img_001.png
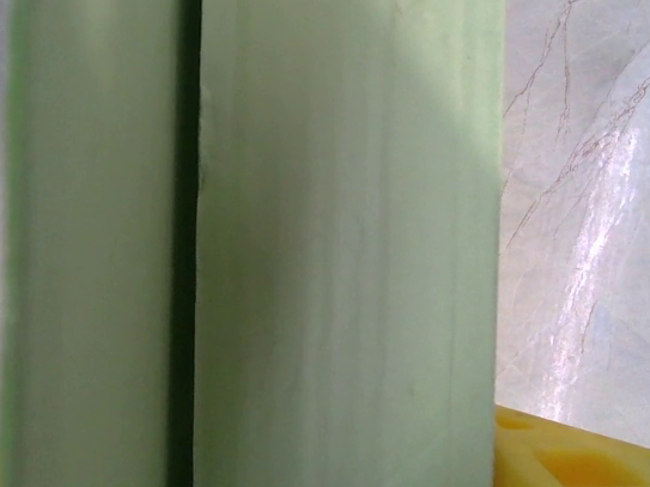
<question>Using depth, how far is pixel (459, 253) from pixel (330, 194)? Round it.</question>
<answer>About 2 cm.</answer>
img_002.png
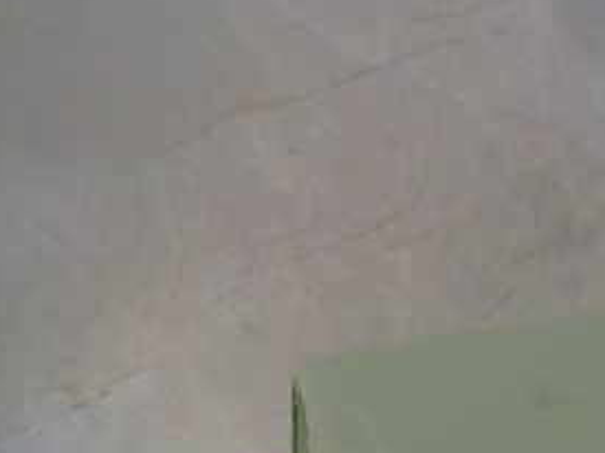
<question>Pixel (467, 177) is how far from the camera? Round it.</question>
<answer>The camera is 18 cm from pixel (467, 177).</answer>
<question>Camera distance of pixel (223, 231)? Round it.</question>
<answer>That's 18 cm.</answer>
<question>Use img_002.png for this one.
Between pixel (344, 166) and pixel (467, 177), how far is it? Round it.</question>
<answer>That's roughly 3 cm.</answer>
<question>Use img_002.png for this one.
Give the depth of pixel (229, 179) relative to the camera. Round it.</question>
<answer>The camera is 18 cm from pixel (229, 179).</answer>
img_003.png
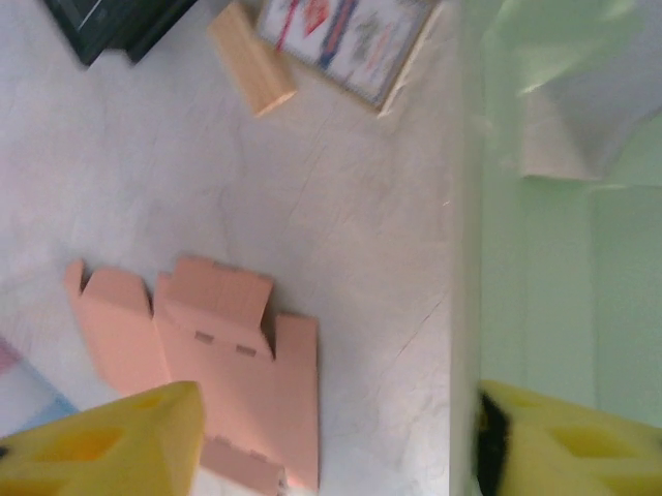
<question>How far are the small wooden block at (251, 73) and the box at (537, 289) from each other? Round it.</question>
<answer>The distance is about 21 cm.</answer>
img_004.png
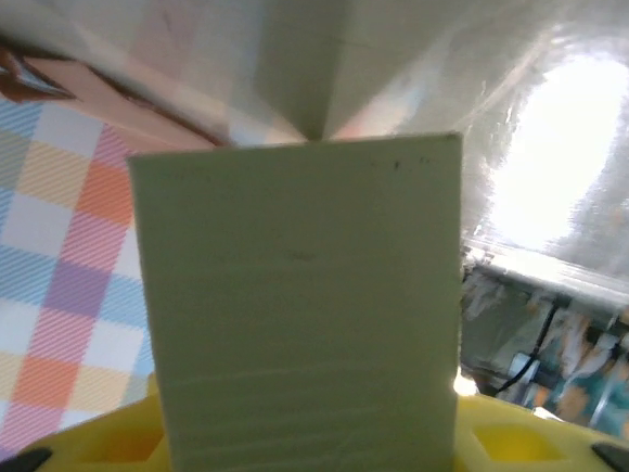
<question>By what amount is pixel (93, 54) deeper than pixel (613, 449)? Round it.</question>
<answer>It's 11 cm deeper.</answer>
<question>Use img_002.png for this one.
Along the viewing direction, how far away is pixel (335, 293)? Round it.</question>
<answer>Roughly 18 cm from the viewpoint.</answer>
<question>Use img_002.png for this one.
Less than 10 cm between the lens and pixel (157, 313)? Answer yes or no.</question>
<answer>no</answer>
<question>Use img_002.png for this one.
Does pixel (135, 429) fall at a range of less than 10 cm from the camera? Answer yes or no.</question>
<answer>no</answer>
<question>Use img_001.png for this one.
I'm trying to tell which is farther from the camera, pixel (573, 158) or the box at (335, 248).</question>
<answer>Pixel (573, 158) is the more distant one.</answer>
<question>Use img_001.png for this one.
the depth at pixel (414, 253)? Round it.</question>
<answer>Maybe 6 cm.</answer>
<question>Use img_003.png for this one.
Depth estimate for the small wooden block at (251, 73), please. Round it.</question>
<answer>About 24 cm from the camera.</answer>
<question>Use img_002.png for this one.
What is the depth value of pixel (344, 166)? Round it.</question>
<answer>About 18 cm from the camera.</answer>
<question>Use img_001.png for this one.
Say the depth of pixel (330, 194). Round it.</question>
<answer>It's 6 cm away.</answer>
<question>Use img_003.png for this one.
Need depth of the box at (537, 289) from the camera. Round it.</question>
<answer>It's roughly 23 cm from the lens.</answer>
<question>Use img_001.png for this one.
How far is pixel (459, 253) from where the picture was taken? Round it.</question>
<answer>6 cm or so.</answer>
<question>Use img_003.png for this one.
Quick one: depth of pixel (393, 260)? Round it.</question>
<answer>It's roughly 27 cm from the lens.</answer>
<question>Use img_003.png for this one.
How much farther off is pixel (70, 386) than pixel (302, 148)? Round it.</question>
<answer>The gap is 33 cm.</answer>
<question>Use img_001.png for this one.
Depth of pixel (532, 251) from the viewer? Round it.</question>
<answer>About 16 cm.</answer>
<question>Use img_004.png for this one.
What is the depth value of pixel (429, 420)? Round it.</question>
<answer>It's roughly 6 cm from the lens.</answer>
